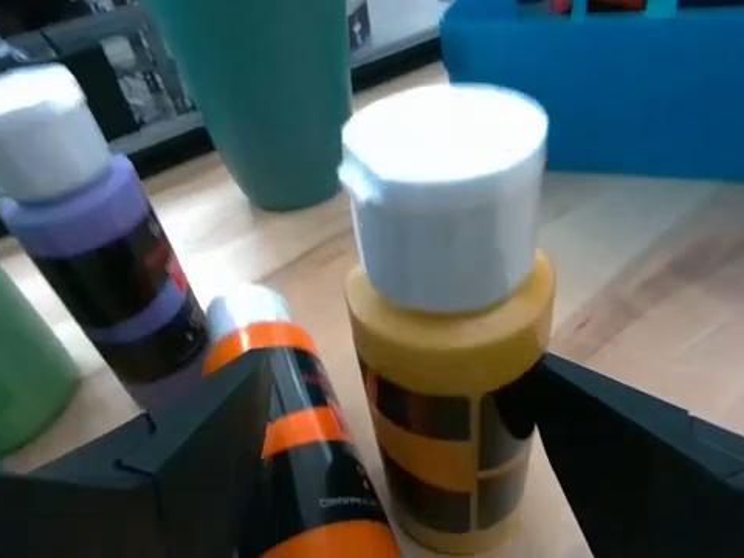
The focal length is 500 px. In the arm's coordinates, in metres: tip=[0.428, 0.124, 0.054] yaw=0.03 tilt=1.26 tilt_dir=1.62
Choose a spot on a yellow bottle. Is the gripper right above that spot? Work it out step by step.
Yellow bottle: pixel (473, 465)
Spot straight below the gripper: (401, 371)
Error right in the picture: about 0.012 m
Error up in the picture: about -0.020 m
Picture right, in the arm's axes = (cos(yaw), sin(yaw)) = (cos(0.03), sin(0.03)) = (1.000, 0.030)
Picture up, in the arm's axes = (-sin(yaw), cos(yaw)) = (-0.030, 1.000)
Move = error right * picture right + error up * picture up = 0.012 * (1.000, 0.030) + (-0.020) * (-0.030, 1.000) = (0.013, -0.020) m
Goal = tip + move = (0.428, 0.124) + (0.013, -0.020) = (0.441, 0.104) m
Distance to move = sqrt(0.013^2 + (-0.020)^2) = 0.024 m
Lined up (within 0.02 m)? 0.024 >= 0.02, so no
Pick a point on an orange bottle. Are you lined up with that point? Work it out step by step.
Orange bottle: pixel (301, 411)
Spot straight below the gripper: (401, 371)
Error right in the picture: about -0.023 m
Error up in the picture: about 0.000 m
Picture right, in the arm's axes = (cos(yaw), sin(yaw)) = (cos(0.03), sin(0.03)) = (1.000, 0.030)
Picture up, in the arm's axes = (-sin(yaw), cos(yaw)) = (-0.030, 1.000)
Move = error right * picture right + error up * picture up = -0.023 * (1.000, 0.030) + 0.000 * (-0.030, 1.000) = (-0.023, -0.001) m
Goal = tip + move = (0.428, 0.124) + (-0.023, -0.001) = (0.405, 0.123) m
Distance to move = sqrt((-0.023)^2 + (-0.001)^2) = 0.023 m
Lined up (within 0.02 m)? 0.023 >= 0.02, so no
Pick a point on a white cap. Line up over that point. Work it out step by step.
White cap: pixel (448, 217)
Spot straight below the gripper: (401, 371)
Error right in the picture: about 0.005 m
Error up in the picture: about -0.018 m (measured in the arm's xy plane; from this camera angle, the point appears above the landing spot)
Picture right, in the arm's axes = (cos(yaw), sin(yaw)) = (cos(0.03), sin(0.03)) = (1.000, 0.030)
Picture up, in the arm's axes = (-sin(yaw), cos(yaw)) = (-0.030, 1.000)
Move = error right * picture right + error up * picture up = 0.005 * (1.000, 0.030) + (-0.018) * (-0.030, 1.000) = (0.006, -0.018) m
Goal = tip + move = (0.428, 0.124) + (0.006, -0.018) = (0.434, 0.106) m
Distance to move = sqrt(0.006^2 + (-0.018)^2) = 0.019 m
Lined up already (within 0.02 m)? 0.019 < 0.02, so yes
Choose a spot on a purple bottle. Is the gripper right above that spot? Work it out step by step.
Purple bottle: pixel (103, 248)
Spot straight below the gripper: (401, 371)
Error right in the picture: about -0.073 m
Error up in the picture: about 0.031 m
Picture right, in the arm's axes = (cos(yaw), sin(yaw)) = (cos(0.03), sin(0.03)) = (1.000, 0.030)
Picture up, in the arm's axes = (-sin(yaw), cos(yaw)) = (-0.030, 1.000)
Move = error right * picture right + error up * picture up = -0.073 * (1.000, 0.030) + 0.031 * (-0.030, 1.000) = (-0.074, 0.029) m
Goal = tip + move = (0.428, 0.124) + (-0.074, 0.029) = (0.354, 0.153) m
Distance to move = sqrt((-0.074)^2 + 0.029^2) = 0.079 m
Lined up (within 0.02 m)? 0.079 >= 0.02, so no
